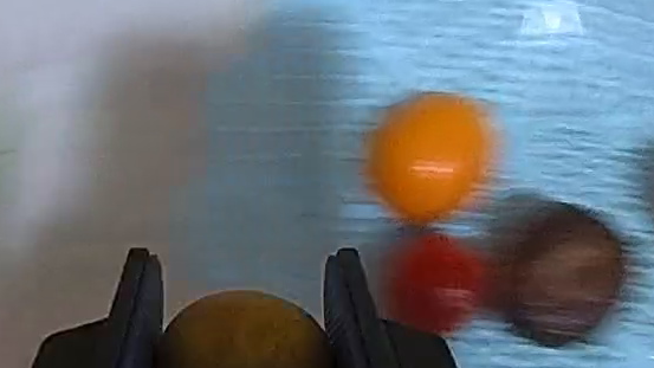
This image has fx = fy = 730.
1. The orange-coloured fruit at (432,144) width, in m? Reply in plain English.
Somewhere near 0.037 metres.
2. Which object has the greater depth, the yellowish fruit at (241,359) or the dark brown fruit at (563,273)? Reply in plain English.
I think the dark brown fruit.
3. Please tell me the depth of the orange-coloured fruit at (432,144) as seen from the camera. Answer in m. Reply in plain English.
Roughly 0.203 metres from the viewpoint.
